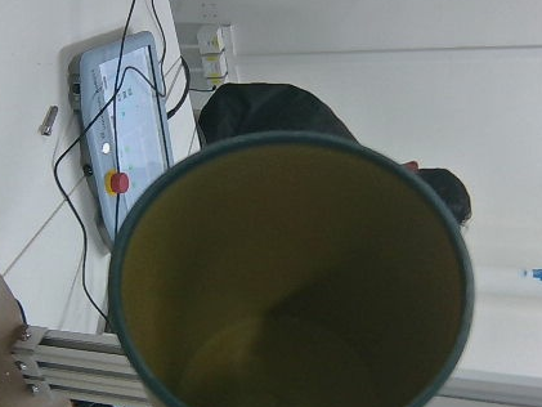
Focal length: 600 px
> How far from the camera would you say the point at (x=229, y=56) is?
97.2 in
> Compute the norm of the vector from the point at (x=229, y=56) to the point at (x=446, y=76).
33.7 in
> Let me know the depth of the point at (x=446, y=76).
91.8 in
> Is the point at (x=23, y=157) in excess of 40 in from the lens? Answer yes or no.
No
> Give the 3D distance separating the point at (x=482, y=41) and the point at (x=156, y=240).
91.2 in
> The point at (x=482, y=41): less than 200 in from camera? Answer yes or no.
Yes
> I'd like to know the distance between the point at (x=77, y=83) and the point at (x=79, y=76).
0.3 in
